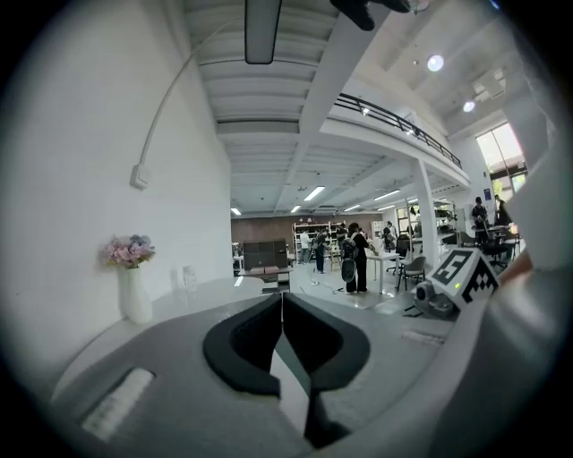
Prompt: Depth-wise, which is further back, the point at (310, 208) or the point at (384, 258)? Answer in a sentence.
Response: The point at (310, 208) is further.

Prompt: Is the point at (354, 279) more remote from the camera than the point at (300, 216)?
Response: No

Prompt: I want to know how far the point at (397, 190) is from the camera. No need to be exact. Tell me briefly.
Response: 3.7 metres.

Prompt: What's the camera depth reading for the point at (348, 218)? No need to be exact. Tell me briefly.
Response: About 4.5 metres.

